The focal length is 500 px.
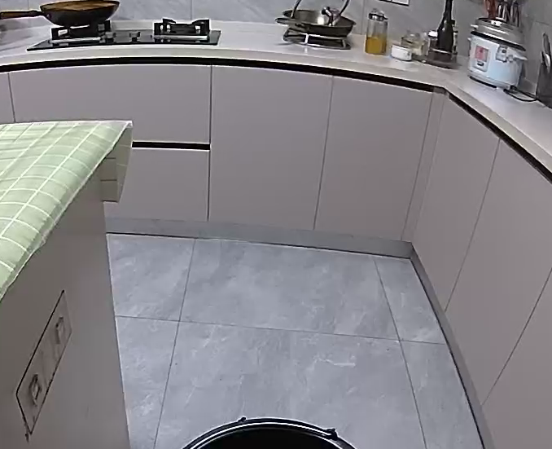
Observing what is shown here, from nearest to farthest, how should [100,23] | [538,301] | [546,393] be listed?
1. [546,393]
2. [538,301]
3. [100,23]

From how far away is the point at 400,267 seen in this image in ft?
6.941

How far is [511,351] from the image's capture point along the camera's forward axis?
1.241 metres

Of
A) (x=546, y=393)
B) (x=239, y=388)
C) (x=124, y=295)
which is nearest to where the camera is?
(x=546, y=393)

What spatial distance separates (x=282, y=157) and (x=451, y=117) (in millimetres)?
665

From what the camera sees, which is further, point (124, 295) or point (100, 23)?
point (100, 23)

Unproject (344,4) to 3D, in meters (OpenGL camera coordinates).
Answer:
(0.353, 1.010, -2.129)

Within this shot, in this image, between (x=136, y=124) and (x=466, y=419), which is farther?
(x=136, y=124)

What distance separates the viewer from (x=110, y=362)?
879mm

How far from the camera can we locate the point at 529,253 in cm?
120.7

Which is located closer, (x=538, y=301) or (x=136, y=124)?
(x=538, y=301)

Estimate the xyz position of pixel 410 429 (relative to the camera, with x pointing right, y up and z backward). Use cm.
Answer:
(42.3, -57.6, -136.2)

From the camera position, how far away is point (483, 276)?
146.4 centimetres

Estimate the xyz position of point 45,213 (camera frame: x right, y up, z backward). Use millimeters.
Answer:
(-235, 17, -477)

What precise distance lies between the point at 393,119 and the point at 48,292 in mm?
1581

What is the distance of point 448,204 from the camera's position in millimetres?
1748

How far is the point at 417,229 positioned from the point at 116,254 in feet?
4.100

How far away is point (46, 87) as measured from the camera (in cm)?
171.5

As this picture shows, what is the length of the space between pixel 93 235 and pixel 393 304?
4.586 feet

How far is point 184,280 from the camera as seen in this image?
183.7 centimetres

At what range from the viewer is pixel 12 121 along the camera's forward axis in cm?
176.2

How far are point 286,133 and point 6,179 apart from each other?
1.427 meters

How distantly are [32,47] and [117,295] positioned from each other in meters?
1.067
